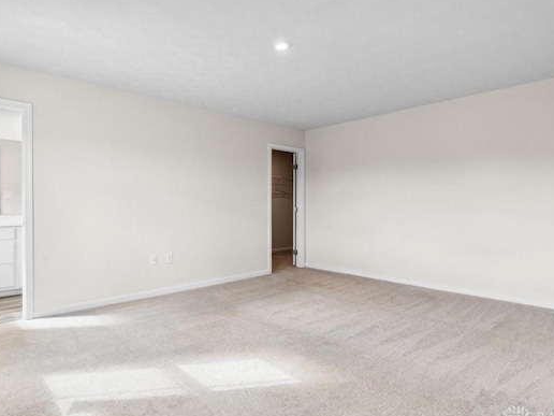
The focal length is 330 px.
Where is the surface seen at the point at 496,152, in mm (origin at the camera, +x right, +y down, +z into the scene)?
(2603, -663, 3972)

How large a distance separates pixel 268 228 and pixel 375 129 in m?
2.28

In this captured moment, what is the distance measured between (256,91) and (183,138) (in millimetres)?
1199

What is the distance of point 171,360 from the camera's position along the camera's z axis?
246cm

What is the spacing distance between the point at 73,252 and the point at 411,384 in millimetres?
3402

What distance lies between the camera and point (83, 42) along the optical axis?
2714 millimetres

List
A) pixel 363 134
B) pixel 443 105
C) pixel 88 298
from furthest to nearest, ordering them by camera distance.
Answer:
pixel 363 134 → pixel 443 105 → pixel 88 298

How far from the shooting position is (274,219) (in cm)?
779

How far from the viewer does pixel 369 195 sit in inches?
205

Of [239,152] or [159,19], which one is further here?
[239,152]

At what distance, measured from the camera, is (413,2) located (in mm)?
2191

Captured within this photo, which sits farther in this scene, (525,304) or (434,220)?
(434,220)

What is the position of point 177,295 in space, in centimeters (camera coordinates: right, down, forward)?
(-125, 109, 421)

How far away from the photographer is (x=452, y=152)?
14.2 ft

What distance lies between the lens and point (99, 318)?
10.9 ft

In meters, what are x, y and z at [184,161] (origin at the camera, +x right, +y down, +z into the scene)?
(-1.24, -0.62, 4.45)

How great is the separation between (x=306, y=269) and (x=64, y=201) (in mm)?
3782

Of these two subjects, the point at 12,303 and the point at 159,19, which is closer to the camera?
the point at 159,19

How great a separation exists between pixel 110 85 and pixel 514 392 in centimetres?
445

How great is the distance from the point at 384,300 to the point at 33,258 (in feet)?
12.4

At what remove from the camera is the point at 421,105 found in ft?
15.0

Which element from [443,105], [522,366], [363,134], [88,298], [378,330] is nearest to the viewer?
[522,366]

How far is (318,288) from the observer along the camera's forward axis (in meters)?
4.54
